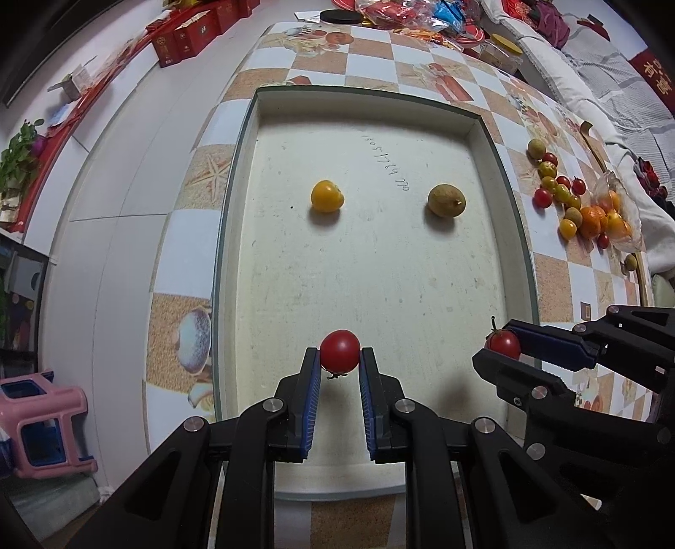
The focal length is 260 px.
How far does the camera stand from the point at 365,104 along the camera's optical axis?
0.190m

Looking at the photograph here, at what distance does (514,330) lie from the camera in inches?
4.68

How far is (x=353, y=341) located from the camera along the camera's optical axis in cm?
12.2

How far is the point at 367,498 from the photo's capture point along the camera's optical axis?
5.76 inches

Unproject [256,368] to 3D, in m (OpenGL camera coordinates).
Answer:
(-0.054, -0.052, -0.157)

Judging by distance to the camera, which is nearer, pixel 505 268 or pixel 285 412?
pixel 285 412

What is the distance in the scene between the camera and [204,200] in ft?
0.576

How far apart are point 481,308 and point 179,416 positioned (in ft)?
0.779

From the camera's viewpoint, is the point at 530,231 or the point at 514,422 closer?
the point at 514,422

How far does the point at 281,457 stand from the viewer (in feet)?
0.215

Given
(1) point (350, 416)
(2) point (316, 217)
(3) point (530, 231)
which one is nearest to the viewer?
(1) point (350, 416)

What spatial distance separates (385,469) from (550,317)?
199 mm

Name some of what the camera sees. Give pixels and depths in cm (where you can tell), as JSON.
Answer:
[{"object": "yellow tomato", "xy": [327, 196], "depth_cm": 16.3}, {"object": "red cherry tomato", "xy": [339, 351], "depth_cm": 11.6}, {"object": "jar", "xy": [502, 50]}, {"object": "white shallow tray", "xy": [241, 177], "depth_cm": 16.5}, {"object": "pink stool", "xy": [47, 422]}, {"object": "brown longan", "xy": [446, 200], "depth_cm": 16.8}]

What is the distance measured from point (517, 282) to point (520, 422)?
0.112 meters

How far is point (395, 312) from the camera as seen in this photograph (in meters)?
0.171

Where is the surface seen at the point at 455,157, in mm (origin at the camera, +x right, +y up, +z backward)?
(110, 124, -208)

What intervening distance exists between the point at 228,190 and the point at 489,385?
23.3 centimetres

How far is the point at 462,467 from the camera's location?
61 millimetres
